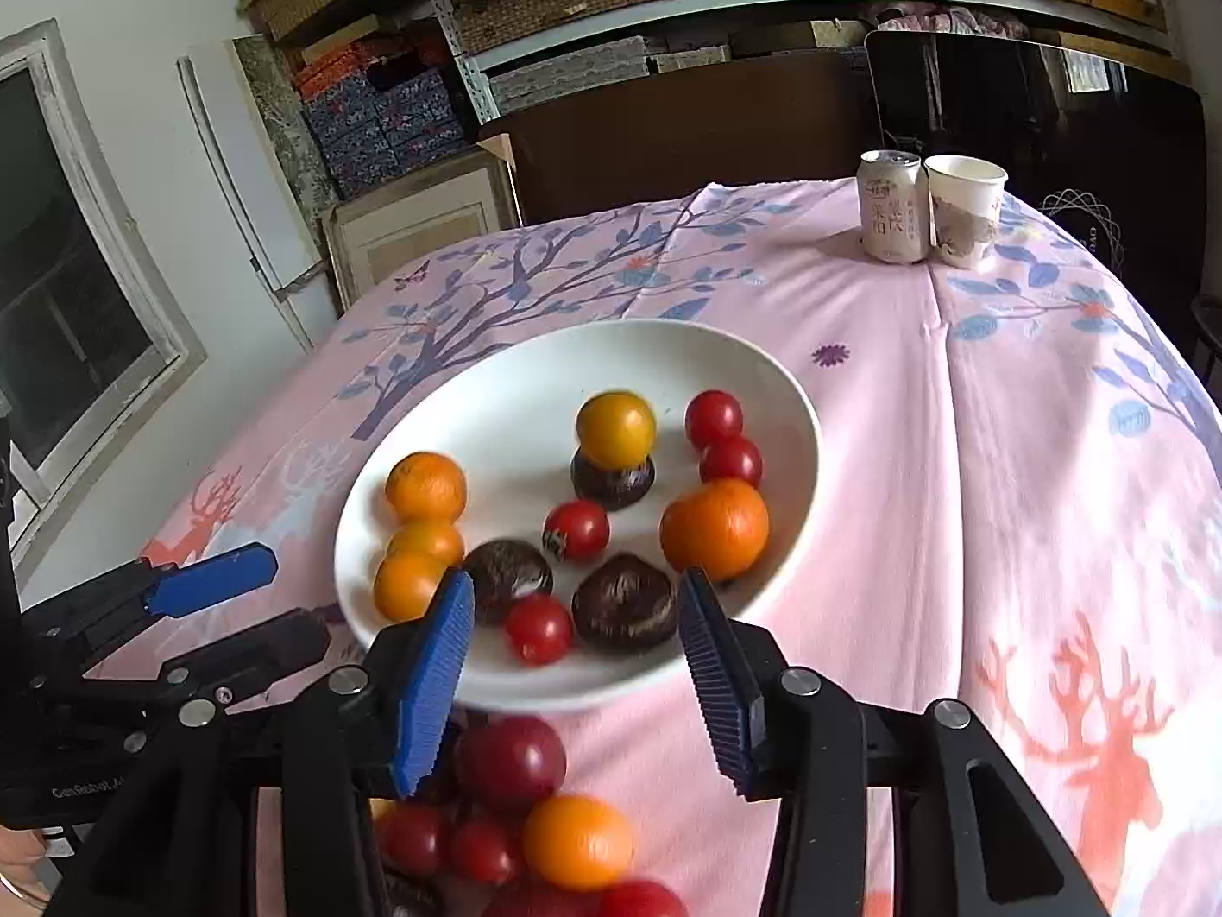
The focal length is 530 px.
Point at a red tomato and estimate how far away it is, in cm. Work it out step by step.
Location: (714, 416)
Opposite edges: (685, 429), (739, 404)
Apparent size = √((739 - 685)² + (429 - 404)²) = 60 px
True size ≈ 3.0 cm
Depth = focal length × true size / apparent size = 530 × 3.0 / 60 = 26.5 cm
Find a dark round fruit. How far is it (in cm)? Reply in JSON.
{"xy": [624, 603], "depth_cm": 20.0}
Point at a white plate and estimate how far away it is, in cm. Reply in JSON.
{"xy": [504, 416], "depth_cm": 34.9}
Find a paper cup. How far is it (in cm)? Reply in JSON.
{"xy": [964, 186], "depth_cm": 29.2}
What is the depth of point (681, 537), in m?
0.203
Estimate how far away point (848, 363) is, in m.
0.301
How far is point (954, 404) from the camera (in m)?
0.247
